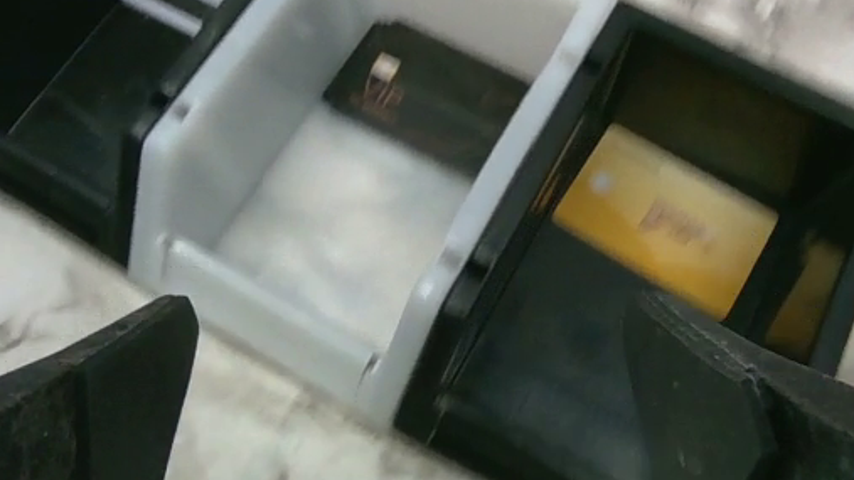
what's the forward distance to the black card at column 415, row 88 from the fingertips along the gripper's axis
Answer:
The black card at column 415, row 88: 7.4 inches.
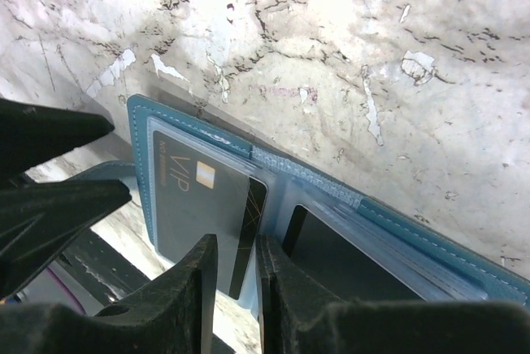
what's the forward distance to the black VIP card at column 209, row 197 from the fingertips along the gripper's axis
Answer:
The black VIP card at column 209, row 197: 0.6 inches.
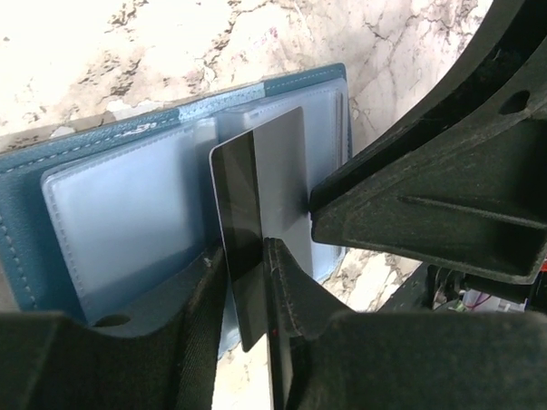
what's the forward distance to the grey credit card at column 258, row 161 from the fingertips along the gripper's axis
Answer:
The grey credit card at column 258, row 161: 0.6 inches.
